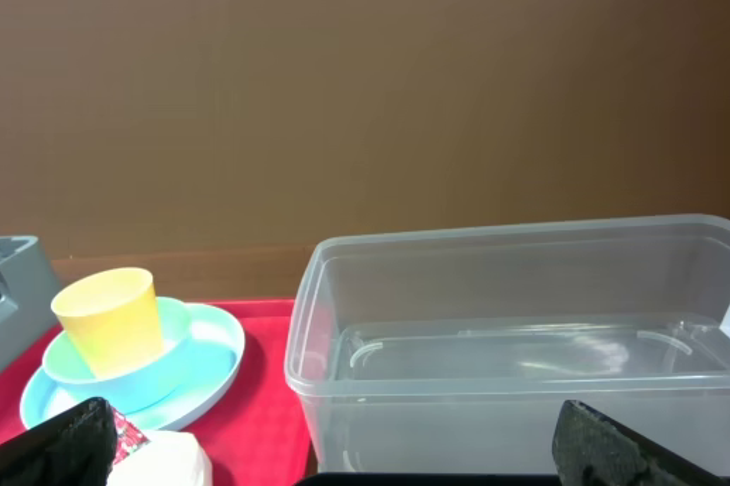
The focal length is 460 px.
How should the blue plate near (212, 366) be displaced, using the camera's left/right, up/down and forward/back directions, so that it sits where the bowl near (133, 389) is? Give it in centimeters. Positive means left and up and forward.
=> (+4.5, -0.4, -5.4)
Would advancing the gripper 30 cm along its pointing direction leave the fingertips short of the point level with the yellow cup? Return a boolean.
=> False
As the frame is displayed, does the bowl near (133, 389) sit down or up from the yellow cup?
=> down
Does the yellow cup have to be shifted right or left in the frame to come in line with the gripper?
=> right
